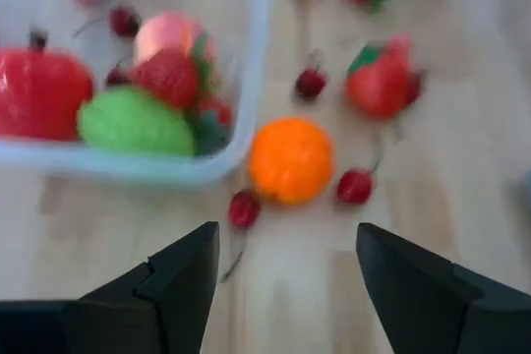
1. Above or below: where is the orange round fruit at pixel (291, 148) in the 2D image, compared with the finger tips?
above
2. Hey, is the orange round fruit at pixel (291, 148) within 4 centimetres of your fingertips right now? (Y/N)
N
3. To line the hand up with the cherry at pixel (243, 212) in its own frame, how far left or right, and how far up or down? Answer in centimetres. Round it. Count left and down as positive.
2, 3
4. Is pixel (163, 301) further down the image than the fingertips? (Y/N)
Y
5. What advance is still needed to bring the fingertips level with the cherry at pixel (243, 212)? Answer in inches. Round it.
3
